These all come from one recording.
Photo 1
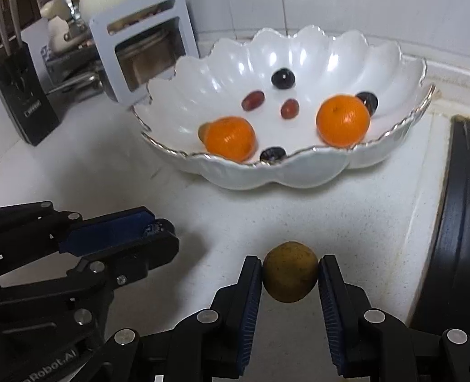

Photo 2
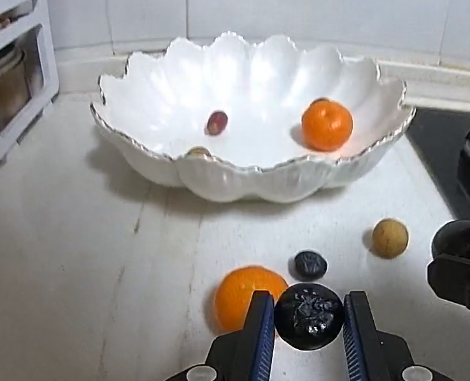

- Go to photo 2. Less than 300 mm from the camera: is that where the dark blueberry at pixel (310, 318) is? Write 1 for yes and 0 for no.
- 1
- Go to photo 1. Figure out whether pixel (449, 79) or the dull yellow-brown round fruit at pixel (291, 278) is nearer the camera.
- the dull yellow-brown round fruit at pixel (291, 278)
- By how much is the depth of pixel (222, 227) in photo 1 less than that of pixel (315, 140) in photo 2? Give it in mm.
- 129 mm
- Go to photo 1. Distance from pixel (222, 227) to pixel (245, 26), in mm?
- about 365 mm
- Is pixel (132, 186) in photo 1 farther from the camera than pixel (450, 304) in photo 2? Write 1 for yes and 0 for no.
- 1
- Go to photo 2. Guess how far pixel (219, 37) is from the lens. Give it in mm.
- about 448 mm
